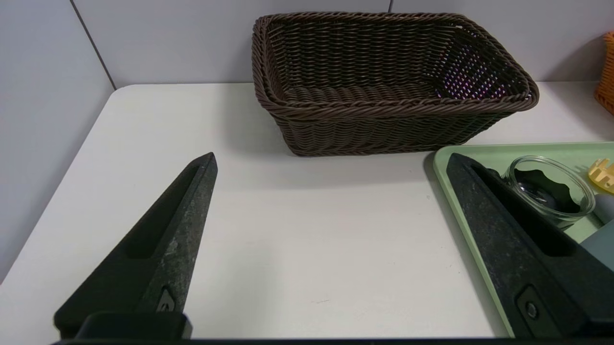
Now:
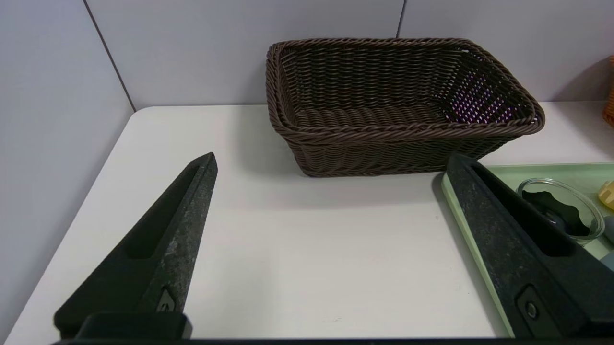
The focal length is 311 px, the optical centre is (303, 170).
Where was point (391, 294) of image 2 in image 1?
[381, 274]
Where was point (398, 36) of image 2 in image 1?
[390, 11]
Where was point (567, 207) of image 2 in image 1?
[558, 185]
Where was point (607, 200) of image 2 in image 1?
[597, 179]
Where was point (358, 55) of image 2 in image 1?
[348, 30]
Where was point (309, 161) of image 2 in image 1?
[297, 139]
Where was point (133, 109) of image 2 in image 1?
[113, 87]
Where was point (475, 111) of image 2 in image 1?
[467, 89]
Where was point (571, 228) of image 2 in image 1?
[561, 205]
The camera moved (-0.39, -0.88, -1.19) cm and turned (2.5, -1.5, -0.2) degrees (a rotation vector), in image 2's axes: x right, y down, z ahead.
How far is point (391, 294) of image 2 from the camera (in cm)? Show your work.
Match in image 1: (381, 274)
Lens distortion: small
Corrected for the turn = (381, 274) rotated by (-2.5, 1.5, 0.2) degrees = (391, 290)
Shift in y = 290 - 294 = -4 px, too small to triangulate
Depth by eye ≈ 29.2 cm
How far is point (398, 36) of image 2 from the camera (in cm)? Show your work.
Match in image 1: (390, 11)
Lens distortion: small
Corrected for the turn = (390, 11) rotated by (-2.5, 1.5, 0.2) degrees = (397, 27)
Shift in y = 27 - 36 = -9 px, too small to triangulate
Depth by eye ≈ 43.4 cm
